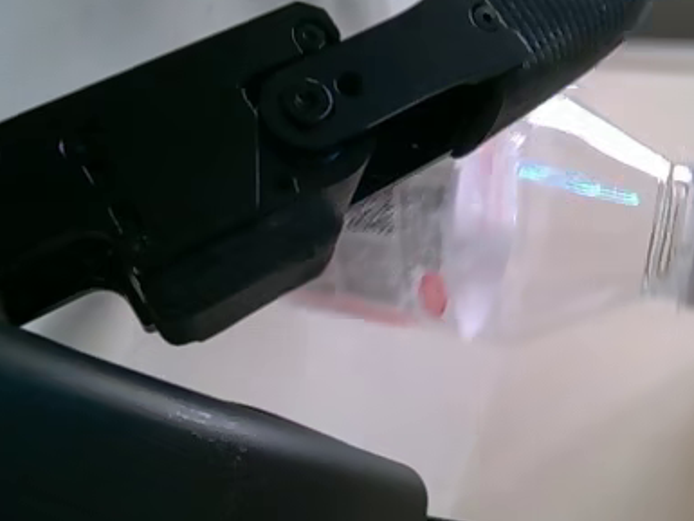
Q: What distance is the spot at pixel (58,35) from the camera at? Answer in cm. Format: JSON
A: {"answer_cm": 17.4}
Q: Let me know the depth of the spot at pixel (103,2). Answer in cm. Format: JSON
A: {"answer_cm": 18.5}
Q: Need depth of the spot at pixel (49,74) from the camera. Answer in cm. Format: JSON
A: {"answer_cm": 17.4}
Q: Which is farther out, the spot at pixel (161,429) or the spot at pixel (152,26)? Format: JSON
A: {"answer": "spot at pixel (152,26)"}
Q: how far is it the spot at pixel (152,26) to the spot at pixel (161,429)
Answer in cm. Format: JSON
A: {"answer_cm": 16.7}
Q: Give me the depth of the spot at pixel (175,491). Answer in cm. Format: JSON
A: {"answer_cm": 6.1}
